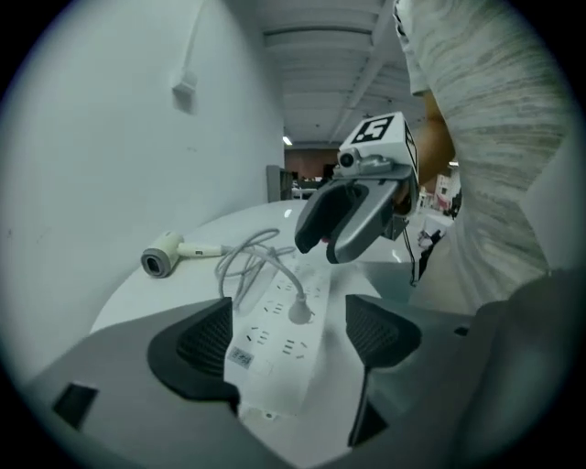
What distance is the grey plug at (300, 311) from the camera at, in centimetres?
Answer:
14.4 cm
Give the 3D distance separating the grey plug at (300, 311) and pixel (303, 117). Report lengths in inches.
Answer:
178.8 in
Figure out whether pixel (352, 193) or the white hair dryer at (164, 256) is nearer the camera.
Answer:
pixel (352, 193)
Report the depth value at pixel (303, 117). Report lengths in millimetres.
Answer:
3210 mm
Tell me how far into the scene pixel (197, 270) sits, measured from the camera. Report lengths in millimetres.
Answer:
261 mm
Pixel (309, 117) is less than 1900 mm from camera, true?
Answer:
no
